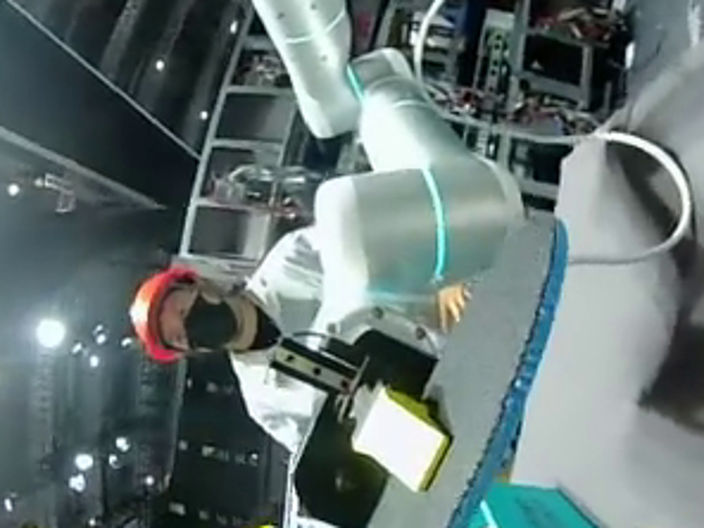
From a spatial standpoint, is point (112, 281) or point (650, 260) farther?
point (112, 281)

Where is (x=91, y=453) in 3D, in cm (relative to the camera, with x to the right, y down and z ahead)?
(-337.6, 207.7, 536.2)

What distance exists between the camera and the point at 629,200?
62.1cm

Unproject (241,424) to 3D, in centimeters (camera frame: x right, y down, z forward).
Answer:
(-149.6, 198.0, 619.2)

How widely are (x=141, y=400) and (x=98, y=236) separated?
2347mm

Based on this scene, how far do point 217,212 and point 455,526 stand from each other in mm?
2519

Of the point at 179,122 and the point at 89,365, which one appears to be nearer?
the point at 89,365

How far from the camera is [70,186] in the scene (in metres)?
4.572

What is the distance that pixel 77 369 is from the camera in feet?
16.965

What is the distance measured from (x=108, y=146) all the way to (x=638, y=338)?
524.8 centimetres

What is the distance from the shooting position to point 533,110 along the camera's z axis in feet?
7.892

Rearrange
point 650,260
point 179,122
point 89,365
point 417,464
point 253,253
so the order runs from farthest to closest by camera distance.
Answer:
point 179,122 > point 89,365 > point 253,253 > point 650,260 > point 417,464

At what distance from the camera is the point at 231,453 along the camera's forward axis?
6.186m

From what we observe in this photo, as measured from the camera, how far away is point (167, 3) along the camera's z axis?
511.3 cm

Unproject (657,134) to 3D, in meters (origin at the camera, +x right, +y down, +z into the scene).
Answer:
(0.381, -0.188, 0.556)

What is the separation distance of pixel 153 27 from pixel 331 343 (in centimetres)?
605.6

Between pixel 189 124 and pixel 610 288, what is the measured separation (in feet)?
21.269

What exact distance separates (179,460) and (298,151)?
208.41 inches

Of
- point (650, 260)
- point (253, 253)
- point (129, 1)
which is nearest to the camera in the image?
point (650, 260)

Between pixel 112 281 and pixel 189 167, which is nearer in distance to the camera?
pixel 112 281

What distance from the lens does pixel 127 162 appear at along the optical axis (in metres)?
5.021

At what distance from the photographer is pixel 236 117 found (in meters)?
2.565

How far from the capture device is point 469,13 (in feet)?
8.487
